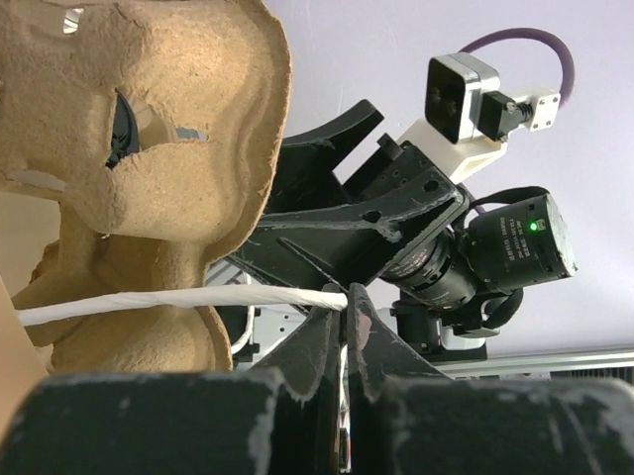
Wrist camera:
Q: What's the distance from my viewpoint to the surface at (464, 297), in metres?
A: 0.307 meters
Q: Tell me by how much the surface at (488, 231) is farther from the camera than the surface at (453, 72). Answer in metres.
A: 0.041 meters
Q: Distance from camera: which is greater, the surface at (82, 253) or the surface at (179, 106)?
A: The surface at (82, 253)
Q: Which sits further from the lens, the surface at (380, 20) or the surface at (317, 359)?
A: The surface at (380, 20)
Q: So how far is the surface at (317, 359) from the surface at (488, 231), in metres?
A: 0.222 meters
